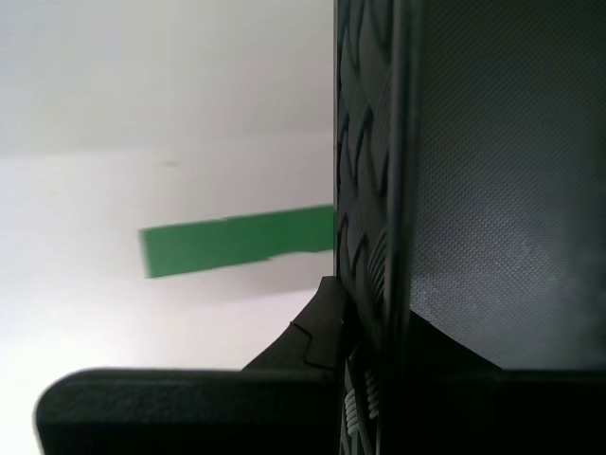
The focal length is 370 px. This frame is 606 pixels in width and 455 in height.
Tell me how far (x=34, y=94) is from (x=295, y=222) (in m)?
0.137

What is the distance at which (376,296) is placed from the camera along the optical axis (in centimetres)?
7.5

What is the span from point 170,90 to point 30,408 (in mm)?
173

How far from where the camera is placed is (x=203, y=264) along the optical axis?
7.71 inches

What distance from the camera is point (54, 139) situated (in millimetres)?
173

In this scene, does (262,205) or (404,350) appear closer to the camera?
(404,350)

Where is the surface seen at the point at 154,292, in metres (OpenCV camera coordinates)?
(-0.081, 0.032, 0.192)

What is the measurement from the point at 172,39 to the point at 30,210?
10.7 centimetres

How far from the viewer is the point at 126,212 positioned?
0.184 metres

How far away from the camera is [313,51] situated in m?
0.195

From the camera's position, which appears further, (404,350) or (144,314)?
(144,314)

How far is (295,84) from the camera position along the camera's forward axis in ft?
0.642

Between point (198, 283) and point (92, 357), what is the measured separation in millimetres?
64

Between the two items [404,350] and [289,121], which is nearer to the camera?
[404,350]

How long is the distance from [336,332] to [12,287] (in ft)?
0.597

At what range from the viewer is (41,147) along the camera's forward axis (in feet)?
0.564

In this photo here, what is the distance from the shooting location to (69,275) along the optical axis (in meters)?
0.181

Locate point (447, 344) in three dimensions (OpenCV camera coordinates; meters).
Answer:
(0.024, 0.020, 0.064)

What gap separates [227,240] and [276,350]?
14.1cm

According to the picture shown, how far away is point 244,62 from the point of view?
0.188 meters

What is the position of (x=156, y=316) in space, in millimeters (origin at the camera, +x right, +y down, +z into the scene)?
(-80, 45, 193)
